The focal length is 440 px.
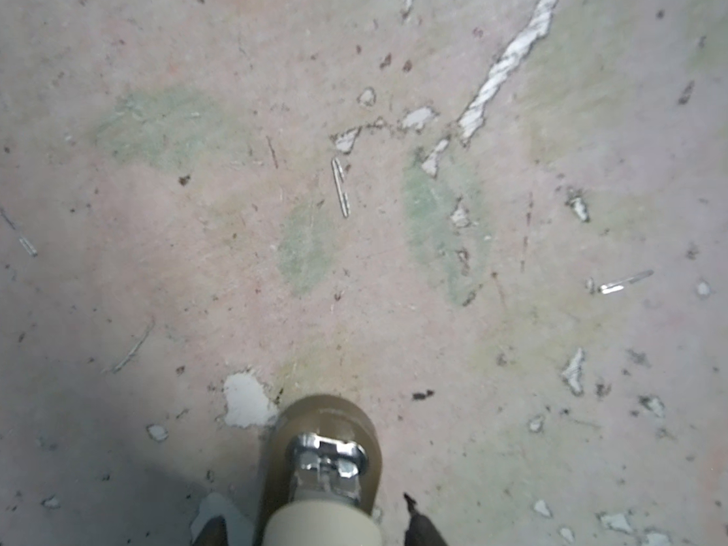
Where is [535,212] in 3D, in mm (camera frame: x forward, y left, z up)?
(106, -38, 13)

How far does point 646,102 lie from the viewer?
4.11 inches

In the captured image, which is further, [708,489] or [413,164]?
[708,489]

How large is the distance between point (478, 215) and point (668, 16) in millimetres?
54

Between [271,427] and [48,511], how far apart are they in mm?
65

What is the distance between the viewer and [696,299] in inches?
4.46

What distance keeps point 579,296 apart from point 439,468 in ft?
0.171

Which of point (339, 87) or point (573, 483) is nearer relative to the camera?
point (339, 87)

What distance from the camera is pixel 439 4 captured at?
0.319 ft

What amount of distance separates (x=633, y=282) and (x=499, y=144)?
4.4 cm

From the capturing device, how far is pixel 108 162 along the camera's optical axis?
0.096 metres

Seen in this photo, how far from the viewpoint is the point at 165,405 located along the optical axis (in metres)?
0.106

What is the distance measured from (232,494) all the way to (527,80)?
0.117 m

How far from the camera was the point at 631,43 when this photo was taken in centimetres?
10.2

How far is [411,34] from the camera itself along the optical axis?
9.7 cm

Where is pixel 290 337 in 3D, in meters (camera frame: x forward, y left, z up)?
(0.106, 0.019, -0.015)

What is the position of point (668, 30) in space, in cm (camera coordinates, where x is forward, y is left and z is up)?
(10.2, -6.3, 4.8)

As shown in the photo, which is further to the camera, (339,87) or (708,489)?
(708,489)

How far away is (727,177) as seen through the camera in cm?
10.9

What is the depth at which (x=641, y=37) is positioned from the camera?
0.102 meters

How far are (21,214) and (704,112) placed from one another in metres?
0.156
